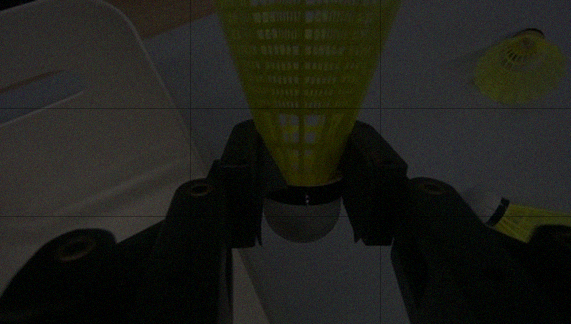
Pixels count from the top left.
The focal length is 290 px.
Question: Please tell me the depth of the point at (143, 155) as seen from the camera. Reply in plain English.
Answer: Roughly 26.0 cm from the viewpoint.

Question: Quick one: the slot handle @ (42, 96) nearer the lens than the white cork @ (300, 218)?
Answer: No

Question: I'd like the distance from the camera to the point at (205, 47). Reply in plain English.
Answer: The camera is 29.8 cm from the point at (205, 47).

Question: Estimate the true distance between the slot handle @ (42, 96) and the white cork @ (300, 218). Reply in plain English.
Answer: Close to 31.3 cm.

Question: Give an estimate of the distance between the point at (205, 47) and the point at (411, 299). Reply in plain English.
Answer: Looks like 29.5 cm.

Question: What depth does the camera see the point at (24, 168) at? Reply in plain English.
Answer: It's about 21.8 cm away.

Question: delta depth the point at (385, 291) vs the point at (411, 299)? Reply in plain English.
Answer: Roughly 16.6 cm farther from the camera.

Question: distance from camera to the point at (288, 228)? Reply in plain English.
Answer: Maybe 9.9 cm.

